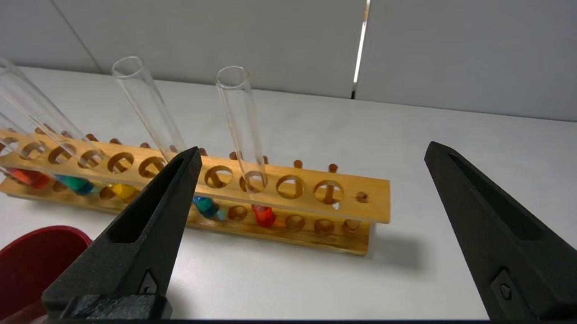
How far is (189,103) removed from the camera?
41.8 centimetres

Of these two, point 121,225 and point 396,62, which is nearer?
point 121,225

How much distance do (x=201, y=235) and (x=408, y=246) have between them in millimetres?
208

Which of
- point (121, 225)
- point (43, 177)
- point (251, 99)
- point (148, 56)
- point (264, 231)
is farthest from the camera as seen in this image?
point (148, 56)

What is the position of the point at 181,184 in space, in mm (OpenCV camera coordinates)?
(-38, 7, 103)

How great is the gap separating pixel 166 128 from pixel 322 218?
170 mm

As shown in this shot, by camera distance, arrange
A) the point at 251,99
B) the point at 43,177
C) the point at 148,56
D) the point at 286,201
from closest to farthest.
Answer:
the point at 251,99
the point at 286,201
the point at 43,177
the point at 148,56

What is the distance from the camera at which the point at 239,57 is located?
0.391m

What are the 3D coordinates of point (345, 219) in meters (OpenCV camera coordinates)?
(0.050, 0.050, 0.270)

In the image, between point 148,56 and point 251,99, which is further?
point 148,56

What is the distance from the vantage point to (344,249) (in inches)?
10.86

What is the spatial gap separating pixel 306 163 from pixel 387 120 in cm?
12.6

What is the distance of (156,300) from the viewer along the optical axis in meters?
0.063

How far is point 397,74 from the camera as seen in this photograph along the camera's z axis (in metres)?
0.362

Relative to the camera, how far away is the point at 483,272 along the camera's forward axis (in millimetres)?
87

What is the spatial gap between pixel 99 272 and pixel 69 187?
0.306 metres

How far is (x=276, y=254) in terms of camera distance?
0.287 metres

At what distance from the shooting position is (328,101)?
0.407 metres

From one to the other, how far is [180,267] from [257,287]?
79 mm

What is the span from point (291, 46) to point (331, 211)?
0.234m

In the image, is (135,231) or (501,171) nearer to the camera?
(135,231)

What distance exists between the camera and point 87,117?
0.413 meters

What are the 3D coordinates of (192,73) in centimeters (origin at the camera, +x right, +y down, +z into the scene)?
(-14.6, -13.7, 43.4)
